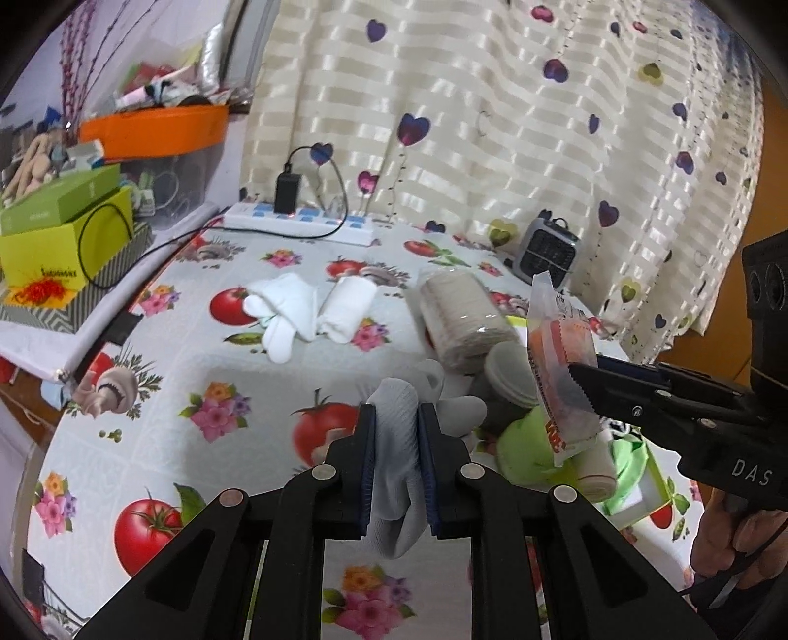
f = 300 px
Taking max over x of the image's centre point and the orange-lidded bin at pixel (173, 130), which would be picked, the centre or the object?
=> The centre.
If this photo were rotated 180 degrees, would the orange-lidded bin at pixel (173, 130) end up left of centre?
=> No.
